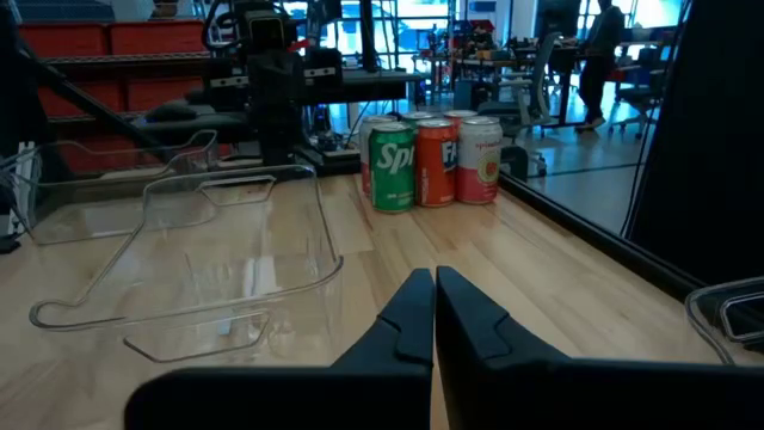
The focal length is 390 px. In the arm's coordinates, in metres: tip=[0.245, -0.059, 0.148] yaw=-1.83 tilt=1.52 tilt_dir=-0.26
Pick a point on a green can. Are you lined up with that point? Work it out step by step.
Green can: pixel (390, 141)
Where the gripper would land if lowered vertically: below the image
Gap right in the image ≈ -0.007 m
Gap up in the image ≈ 0.425 m
Image right, in the arm's axes = (cos(yaw), sin(yaw)) = (cos(-1.83), sin(-1.83)) = (-0.256, -0.967)
Image up, in the arm's axes = (-sin(yaw), cos(yaw)) = (0.967, -0.256)
Move = gap right * image right + gap up * image up = -0.007 * (-0.256, -0.967) + 0.425 * (0.967, -0.256) = (0.413, -0.102) m
Goal = tip + move = (0.245, -0.059) + (0.413, -0.102) = (0.658, -0.161) m
Distance to move = sqrt(0.413^2 + (-0.102)^2) = 0.425 m
Lined up (within 0.02 m)? 0.425 >= 0.02, so no
